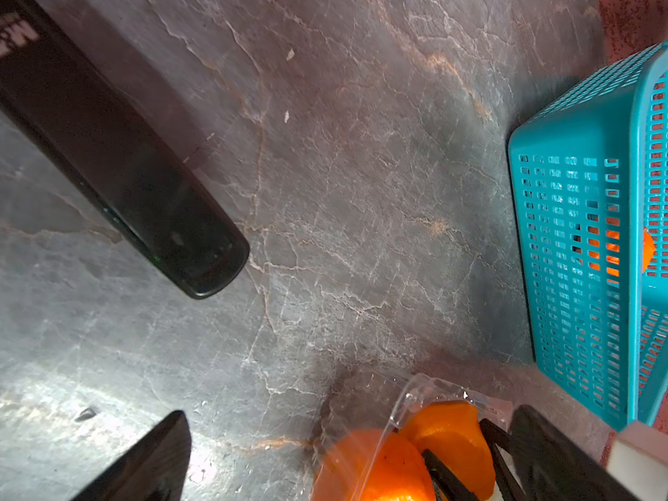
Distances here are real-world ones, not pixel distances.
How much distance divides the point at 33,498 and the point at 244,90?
18.5 centimetres

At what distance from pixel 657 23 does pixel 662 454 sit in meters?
0.459

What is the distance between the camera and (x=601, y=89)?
0.769 ft

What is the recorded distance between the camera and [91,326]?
0.465 ft

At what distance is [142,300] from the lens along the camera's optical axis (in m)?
0.150

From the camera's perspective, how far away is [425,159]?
23.4 centimetres

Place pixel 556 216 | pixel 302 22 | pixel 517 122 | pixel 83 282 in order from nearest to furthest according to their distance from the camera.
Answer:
pixel 83 282, pixel 302 22, pixel 556 216, pixel 517 122

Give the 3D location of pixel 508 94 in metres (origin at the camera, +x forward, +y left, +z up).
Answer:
(0.279, -0.157, 0.132)

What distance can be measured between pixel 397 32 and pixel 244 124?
119mm

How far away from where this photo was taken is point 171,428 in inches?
3.51

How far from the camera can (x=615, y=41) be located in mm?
388

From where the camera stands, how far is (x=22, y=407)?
0.134 meters

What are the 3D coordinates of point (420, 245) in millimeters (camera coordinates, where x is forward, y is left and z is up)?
(247, -67, 4)

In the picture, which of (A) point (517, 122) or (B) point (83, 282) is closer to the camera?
(B) point (83, 282)

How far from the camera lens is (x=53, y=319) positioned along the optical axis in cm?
13.4

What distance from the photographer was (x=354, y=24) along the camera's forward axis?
18.5 cm

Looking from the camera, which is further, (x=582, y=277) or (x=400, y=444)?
(x=582, y=277)

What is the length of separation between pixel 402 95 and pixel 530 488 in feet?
0.664

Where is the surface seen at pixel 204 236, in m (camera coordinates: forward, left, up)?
(0.116, 0.045, 0.005)

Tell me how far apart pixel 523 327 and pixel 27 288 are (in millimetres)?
410

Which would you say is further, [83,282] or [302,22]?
[302,22]

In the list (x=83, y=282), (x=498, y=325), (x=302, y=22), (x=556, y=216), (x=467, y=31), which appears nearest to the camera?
(x=83, y=282)

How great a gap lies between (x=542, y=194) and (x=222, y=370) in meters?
0.280
